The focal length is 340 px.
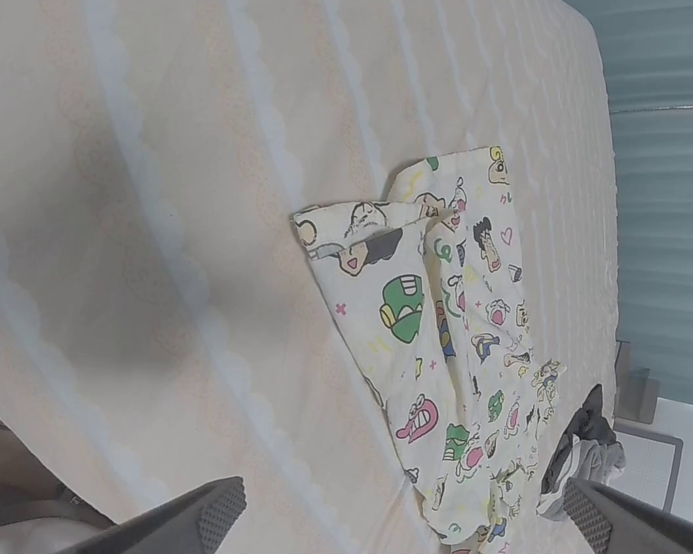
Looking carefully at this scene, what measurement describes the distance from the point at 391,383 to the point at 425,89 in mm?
257

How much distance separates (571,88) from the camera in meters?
0.602

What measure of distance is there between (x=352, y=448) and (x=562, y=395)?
0.658 metres

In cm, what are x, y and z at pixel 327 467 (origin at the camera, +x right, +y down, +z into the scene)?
(-1.7, 13.9, 22.9)

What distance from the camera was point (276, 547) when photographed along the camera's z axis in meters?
0.204

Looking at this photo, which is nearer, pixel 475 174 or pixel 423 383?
pixel 423 383

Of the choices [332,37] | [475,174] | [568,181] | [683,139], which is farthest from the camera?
[683,139]

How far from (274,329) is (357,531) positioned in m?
0.203

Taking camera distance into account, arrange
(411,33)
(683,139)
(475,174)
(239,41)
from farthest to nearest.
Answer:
1. (683,139)
2. (475,174)
3. (411,33)
4. (239,41)

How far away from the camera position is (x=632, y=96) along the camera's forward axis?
96.6cm

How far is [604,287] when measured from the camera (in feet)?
3.008

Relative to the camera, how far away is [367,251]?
0.719 ft

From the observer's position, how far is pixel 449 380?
29.1 cm

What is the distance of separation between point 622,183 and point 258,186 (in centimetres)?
161.0

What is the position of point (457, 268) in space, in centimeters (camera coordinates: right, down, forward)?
(8.7, -0.8, 26.0)

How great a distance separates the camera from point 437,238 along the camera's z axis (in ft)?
0.824

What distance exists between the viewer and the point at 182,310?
16.8 centimetres

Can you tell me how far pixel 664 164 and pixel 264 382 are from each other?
5.337 ft

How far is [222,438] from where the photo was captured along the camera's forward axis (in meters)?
0.181

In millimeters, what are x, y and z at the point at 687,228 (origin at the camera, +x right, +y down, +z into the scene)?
(1436, -263, 1016)

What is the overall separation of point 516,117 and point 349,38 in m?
0.295

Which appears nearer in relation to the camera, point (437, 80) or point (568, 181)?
point (437, 80)

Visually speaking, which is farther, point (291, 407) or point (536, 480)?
point (536, 480)
